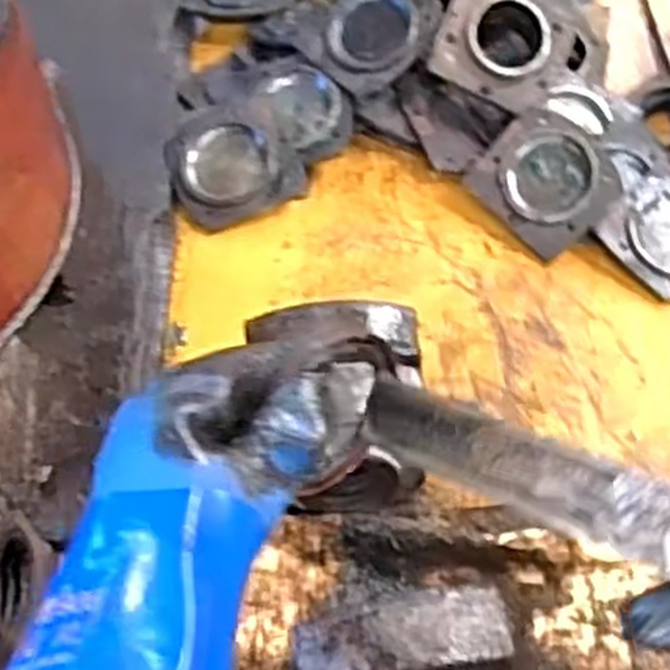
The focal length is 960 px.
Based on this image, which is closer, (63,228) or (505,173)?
(63,228)

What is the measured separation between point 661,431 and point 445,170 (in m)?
0.396

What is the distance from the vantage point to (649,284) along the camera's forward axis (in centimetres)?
101.2

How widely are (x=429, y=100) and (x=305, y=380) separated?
31.04 inches

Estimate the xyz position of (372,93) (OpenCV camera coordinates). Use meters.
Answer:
(0.047, -0.280, 1.132)

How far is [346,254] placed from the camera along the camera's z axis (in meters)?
1.082

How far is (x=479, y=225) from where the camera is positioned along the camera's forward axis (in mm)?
1089

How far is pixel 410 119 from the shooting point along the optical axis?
114.5 centimetres

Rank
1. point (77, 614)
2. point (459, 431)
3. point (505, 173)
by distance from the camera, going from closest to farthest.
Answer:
point (77, 614), point (459, 431), point (505, 173)

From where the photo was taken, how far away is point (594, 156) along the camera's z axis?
104.4 cm

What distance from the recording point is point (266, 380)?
0.426 m

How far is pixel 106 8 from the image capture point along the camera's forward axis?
4.298 ft

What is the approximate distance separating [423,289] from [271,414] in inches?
25.43

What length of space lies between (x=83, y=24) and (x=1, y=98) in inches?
22.49

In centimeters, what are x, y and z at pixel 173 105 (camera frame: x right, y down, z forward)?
(-19.0, -27.8, 121.8)

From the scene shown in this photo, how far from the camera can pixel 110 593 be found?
1.109 feet

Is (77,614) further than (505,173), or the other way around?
(505,173)

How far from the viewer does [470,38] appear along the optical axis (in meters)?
1.090

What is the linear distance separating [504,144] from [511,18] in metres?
0.166

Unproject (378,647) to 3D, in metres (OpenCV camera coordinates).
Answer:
(0.031, 0.214, 0.658)

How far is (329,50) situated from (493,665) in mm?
754

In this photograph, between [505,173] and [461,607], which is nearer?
[461,607]

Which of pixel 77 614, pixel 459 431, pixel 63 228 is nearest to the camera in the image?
pixel 77 614
